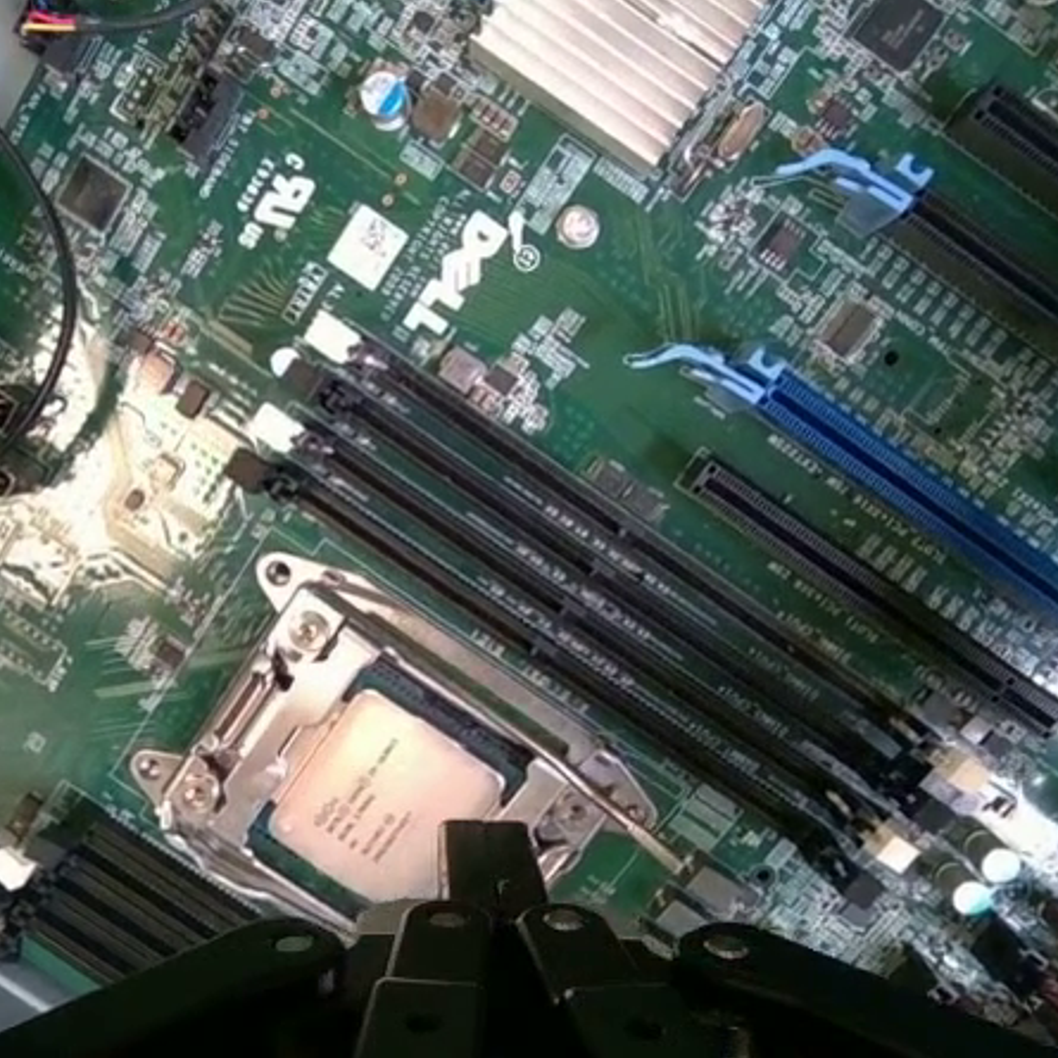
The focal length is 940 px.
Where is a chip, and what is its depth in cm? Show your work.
Pixel: (93, 193)
Edges: (67, 180), (119, 209)
Apparent span = sqrt((119 - 67)**2 + (209 - 180)**2) = 60 px
True span ~ 1.2 cm
Depth = focal length * true span / apparent span = 940 * 1.2 / 60 = 18.8 cm
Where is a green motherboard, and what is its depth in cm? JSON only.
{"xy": [72, 616], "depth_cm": 20.8}
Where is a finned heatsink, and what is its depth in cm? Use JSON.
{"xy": [616, 58], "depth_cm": 16.5}
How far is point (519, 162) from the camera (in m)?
0.18
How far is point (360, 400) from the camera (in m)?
0.19
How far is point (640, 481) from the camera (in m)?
0.19
